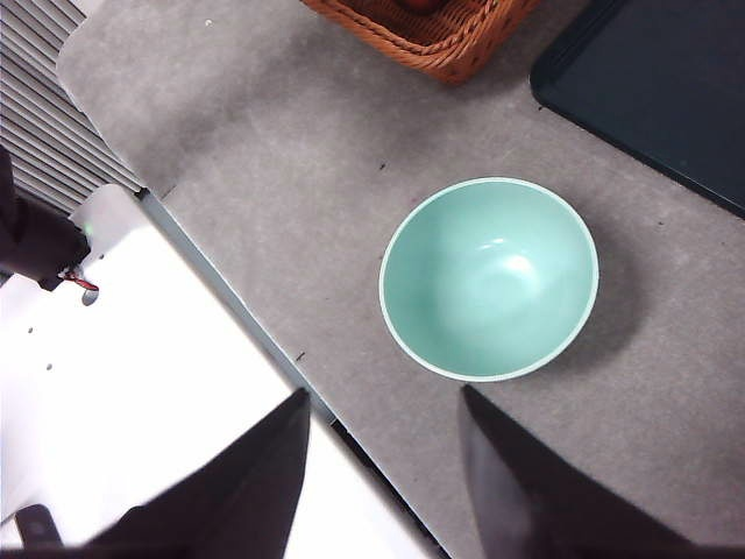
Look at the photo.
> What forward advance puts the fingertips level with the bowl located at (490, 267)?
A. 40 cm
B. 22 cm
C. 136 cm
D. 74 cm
B
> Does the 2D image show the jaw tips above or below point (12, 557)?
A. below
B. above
B
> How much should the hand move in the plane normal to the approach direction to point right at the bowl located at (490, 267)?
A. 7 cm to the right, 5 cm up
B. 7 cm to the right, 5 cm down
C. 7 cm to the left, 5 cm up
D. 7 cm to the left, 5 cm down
B
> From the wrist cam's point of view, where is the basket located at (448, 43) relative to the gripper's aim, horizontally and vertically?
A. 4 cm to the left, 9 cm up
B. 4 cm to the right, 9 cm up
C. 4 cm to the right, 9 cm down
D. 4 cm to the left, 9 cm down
B
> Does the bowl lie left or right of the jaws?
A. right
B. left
A
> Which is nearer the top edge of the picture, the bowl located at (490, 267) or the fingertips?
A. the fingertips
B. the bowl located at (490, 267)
B
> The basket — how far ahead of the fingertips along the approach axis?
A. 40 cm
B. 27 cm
B
